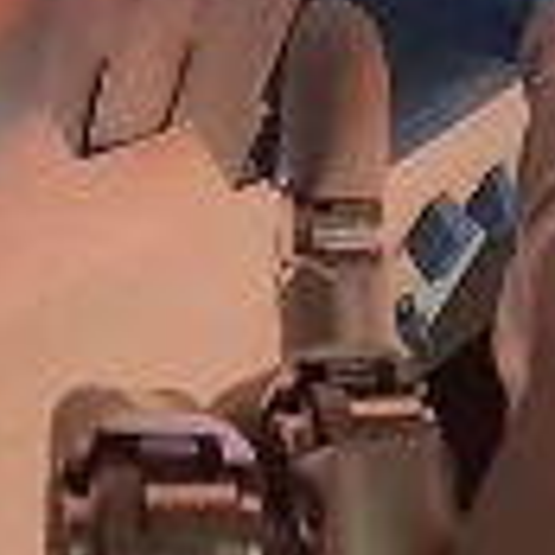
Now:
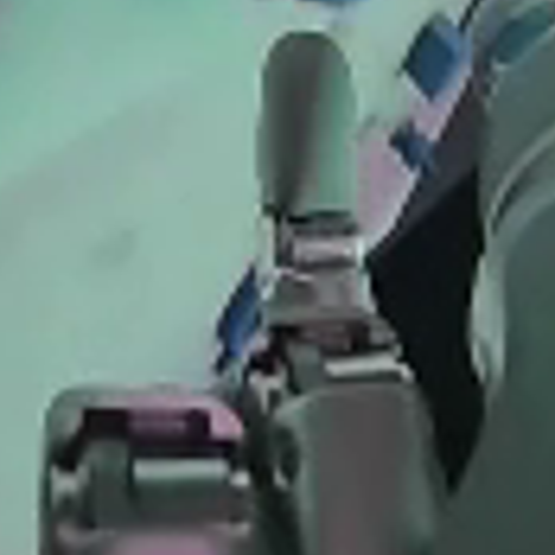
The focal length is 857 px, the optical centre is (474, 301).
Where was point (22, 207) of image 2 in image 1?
out of view
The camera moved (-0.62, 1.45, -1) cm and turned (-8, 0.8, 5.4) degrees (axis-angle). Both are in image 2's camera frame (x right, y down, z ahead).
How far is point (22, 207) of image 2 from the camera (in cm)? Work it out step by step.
Match in image 1: out of view, so can't triangulate
Estimated depth ≈ 17.3 cm
